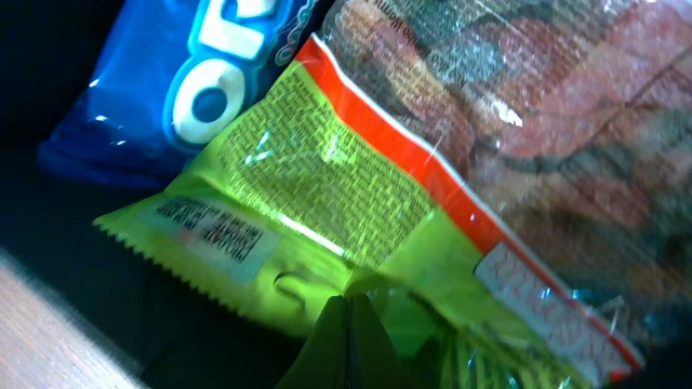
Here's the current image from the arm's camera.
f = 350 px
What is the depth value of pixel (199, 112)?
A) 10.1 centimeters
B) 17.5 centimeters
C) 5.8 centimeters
A
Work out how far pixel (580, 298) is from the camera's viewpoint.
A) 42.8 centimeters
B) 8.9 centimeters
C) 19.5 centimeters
B
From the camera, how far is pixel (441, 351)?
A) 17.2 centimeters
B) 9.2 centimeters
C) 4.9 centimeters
B
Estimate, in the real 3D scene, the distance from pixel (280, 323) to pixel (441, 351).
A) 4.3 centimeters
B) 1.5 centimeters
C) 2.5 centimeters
A
